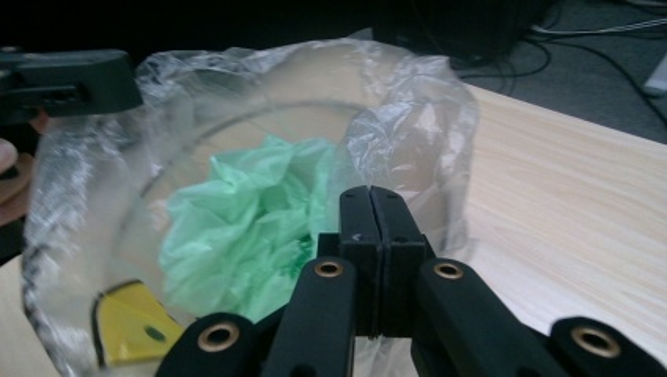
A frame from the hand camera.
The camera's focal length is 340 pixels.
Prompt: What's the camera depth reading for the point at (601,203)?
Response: ~0.307m

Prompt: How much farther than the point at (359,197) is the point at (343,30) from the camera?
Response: ~1.303m

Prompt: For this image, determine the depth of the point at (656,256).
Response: ~0.269m

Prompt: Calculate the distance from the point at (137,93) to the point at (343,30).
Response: ~1.409m

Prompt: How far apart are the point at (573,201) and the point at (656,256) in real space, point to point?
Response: ~0.070m

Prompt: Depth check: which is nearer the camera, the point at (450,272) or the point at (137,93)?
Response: the point at (450,272)

